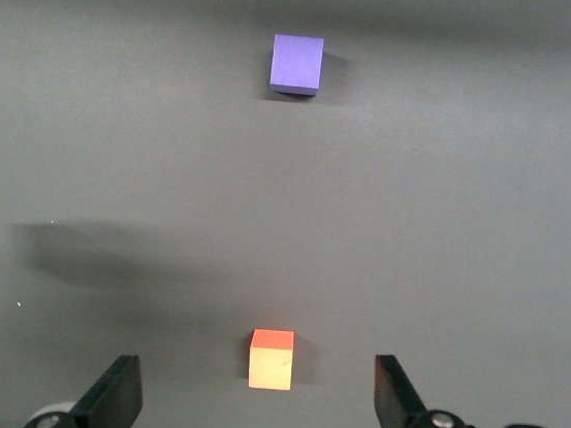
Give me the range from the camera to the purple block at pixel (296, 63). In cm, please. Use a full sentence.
The z-distance from the camera to the purple block at pixel (296, 63) is 50.2 cm.
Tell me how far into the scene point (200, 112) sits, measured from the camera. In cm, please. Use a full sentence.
Point (200, 112) appears at a camera distance of 57.2 cm.
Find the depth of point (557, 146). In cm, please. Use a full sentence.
Point (557, 146) lies at roughly 56.3 cm from the camera.
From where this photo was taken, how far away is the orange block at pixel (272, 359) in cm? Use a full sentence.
In camera coordinates, the orange block at pixel (272, 359) has a depth of 55.8 cm.
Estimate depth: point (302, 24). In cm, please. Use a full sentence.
The camera sees point (302, 24) at a depth of 55.2 cm.
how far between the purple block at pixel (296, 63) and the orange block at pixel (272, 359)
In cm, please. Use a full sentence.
The 3D distance between the purple block at pixel (296, 63) and the orange block at pixel (272, 359) comes to 39.9 cm.
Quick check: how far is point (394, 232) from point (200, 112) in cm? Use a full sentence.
The vector from point (394, 232) to point (200, 112) has a length of 32.9 cm.
